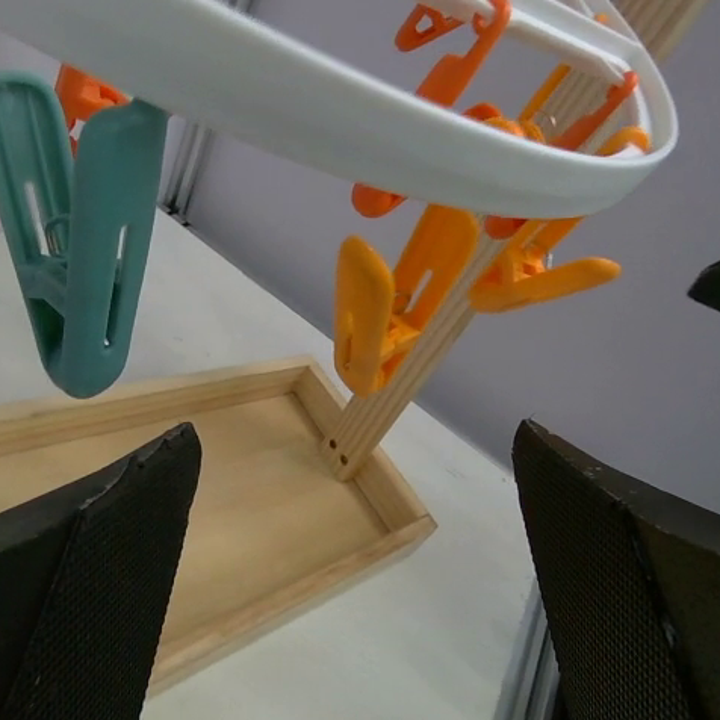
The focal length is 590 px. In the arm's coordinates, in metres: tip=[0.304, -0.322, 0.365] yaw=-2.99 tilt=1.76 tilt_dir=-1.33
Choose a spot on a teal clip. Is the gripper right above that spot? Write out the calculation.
Teal clip: pixel (76, 227)
Where the gripper would land: (353, 437)
Error right in the image ≈ -0.068 m
Error up in the image ≈ -0.015 m, after correcting for the viewing angle (in raw pixels, the point is above the landing spot)
Image right, in the arm's axes = (cos(yaw), sin(yaw)) = (cos(-2.99), sin(-2.99)) = (-0.989, -0.151)
Image up, in the arm's axes = (-sin(yaw), cos(yaw)) = (0.151, -0.989)
Move = error right × image right + error up × image up = -0.068 × (-0.989, -0.151) + (-0.015) × (0.151, -0.989) = (0.065, 0.025) m
Target = tip + move = (0.304, -0.322) + (0.065, 0.025) = (0.369, -0.297) m
Length of the move = √(0.065² + 0.025²) = 0.070 m
Lined up (within 0.02 m)? 0.070 ≥ 0.02, so no
